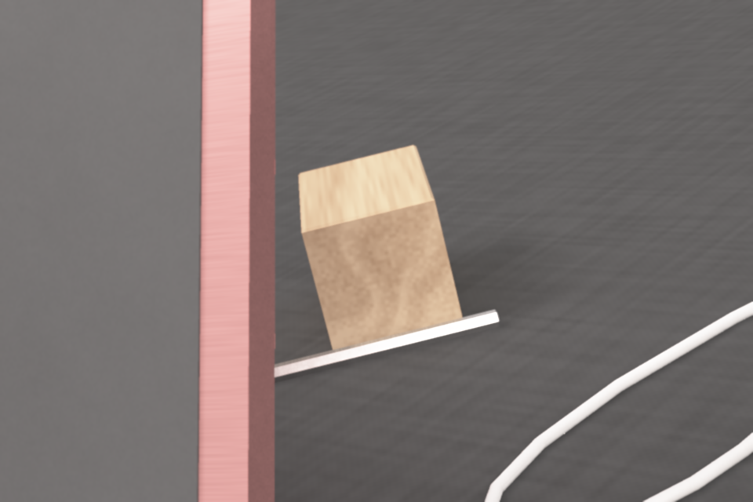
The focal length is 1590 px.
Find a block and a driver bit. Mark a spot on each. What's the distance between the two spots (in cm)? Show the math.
Block: pixel (376, 247), depth ≈ 46.1 cm
Driver bit: pixel (386, 345), depth ≈ 46.4 cm
Offset across the image ≈ 2.9 cm
Depth offset = 46.4 - 46.1 = 0.3 cm
Straight-line distance = √(offset across the image² + depth offset²) = √(2.9² + 0.3²) = 2.9 cm
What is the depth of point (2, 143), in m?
0.275
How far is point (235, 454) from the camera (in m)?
0.246
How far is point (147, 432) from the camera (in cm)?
25.4
